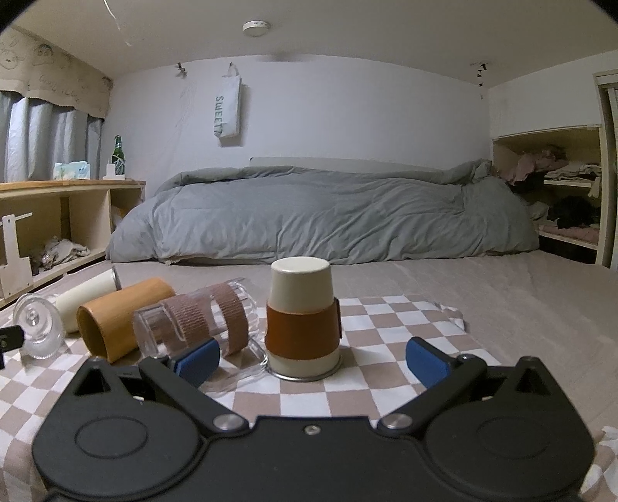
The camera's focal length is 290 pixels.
[request] How far away does the banded mug seen at x=201, y=321 sit from the point where this was shot?
[reply] 9.6 inches.
[request] The spot at x=410, y=156 or the grey duvet seen at x=309, y=216: which one is farther away from the camera?
[reply] The spot at x=410, y=156.
[request] Distance of the brown sleeve seen at x=303, y=321 from the lens?
[reply] 9.7 inches.
[request] What distance separates the spot at x=372, y=44 from the camera?
[reply] 41.5 inches.
[request] how far away is the spot at x=350, y=384 from the camera in this shot
[reply] 9.8 inches.
[request] Judging from the image, how far is the spot at x=197, y=127 from the brown sleeve seen at x=303, y=321?
[reply] 53.9 inches.
[request] Depth estimate for the spot at x=180, y=256, please.
[reply] 36.9 inches.
[request] Could you figure out which of the spot at x=224, y=394 and the spot at x=219, y=92 is farther away?
[reply] The spot at x=219, y=92.
